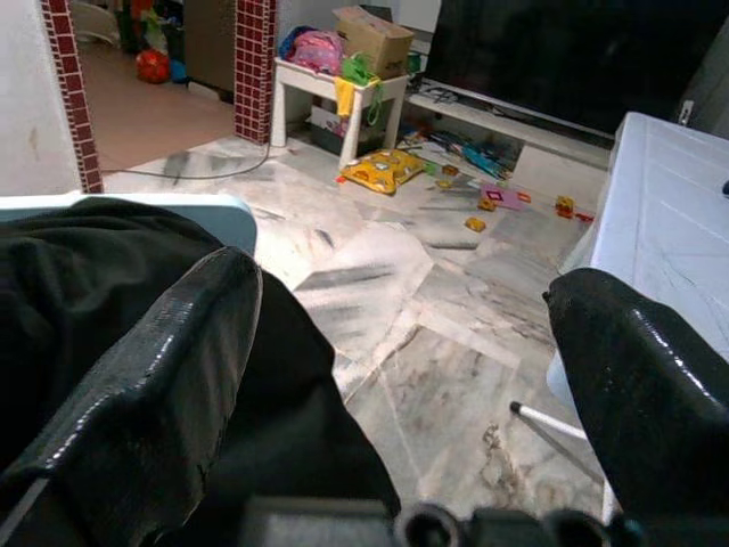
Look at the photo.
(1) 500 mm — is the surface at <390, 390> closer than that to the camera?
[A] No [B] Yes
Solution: [A] No
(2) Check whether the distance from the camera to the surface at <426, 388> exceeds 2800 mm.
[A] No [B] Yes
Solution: [A] No
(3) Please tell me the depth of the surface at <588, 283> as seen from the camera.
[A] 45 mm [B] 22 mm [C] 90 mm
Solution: [C] 90 mm
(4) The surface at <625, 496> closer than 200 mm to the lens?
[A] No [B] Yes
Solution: [B] Yes
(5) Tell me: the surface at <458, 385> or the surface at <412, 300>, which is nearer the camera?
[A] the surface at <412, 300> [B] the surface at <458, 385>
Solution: [B] the surface at <458, 385>
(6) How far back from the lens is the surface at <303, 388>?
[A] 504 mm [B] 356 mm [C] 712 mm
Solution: [B] 356 mm
